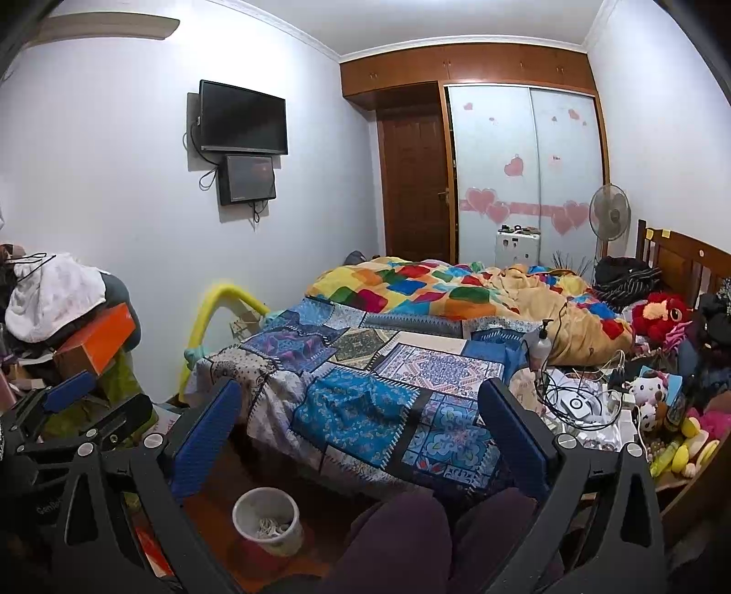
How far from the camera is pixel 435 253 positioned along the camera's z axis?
317.2 centimetres

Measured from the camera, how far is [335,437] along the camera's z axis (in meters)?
0.586

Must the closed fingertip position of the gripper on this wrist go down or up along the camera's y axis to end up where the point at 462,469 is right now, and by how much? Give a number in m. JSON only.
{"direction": "down", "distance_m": 0.303}

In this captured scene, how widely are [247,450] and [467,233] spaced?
234.5 cm

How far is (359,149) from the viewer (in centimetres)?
277.9

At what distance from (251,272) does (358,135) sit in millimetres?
2069

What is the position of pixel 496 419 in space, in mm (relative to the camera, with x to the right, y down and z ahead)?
(63, 52, 108)

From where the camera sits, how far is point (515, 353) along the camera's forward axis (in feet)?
2.448

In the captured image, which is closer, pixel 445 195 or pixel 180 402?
pixel 180 402

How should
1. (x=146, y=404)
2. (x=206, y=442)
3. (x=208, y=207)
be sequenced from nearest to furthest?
(x=206, y=442), (x=146, y=404), (x=208, y=207)

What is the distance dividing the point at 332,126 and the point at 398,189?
1150 mm

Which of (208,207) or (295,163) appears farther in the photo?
(295,163)

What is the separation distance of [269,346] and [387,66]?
9.118 feet

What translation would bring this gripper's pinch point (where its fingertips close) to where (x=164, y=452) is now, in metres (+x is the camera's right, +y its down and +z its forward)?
(-0.069, 0.016, -0.057)

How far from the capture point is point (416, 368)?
70.6 centimetres

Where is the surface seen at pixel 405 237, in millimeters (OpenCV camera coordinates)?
(581, -778, 3290)

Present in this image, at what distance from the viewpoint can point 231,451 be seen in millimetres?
989

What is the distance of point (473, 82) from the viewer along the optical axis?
178.0 centimetres

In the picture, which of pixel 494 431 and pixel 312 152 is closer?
pixel 494 431

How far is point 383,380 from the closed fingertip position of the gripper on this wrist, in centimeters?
57.0

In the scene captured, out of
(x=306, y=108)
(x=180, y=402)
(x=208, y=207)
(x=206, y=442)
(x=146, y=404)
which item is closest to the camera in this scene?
(x=206, y=442)

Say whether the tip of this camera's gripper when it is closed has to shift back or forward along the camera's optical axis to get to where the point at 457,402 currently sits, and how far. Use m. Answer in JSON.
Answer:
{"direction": "forward", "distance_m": 0.436}

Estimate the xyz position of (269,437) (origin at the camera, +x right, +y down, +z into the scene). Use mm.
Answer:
(-222, 345, 640)

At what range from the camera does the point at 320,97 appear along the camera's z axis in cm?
202.4

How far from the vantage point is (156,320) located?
3.631 ft

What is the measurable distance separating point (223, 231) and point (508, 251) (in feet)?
6.529

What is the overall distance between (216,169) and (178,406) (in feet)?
4.262
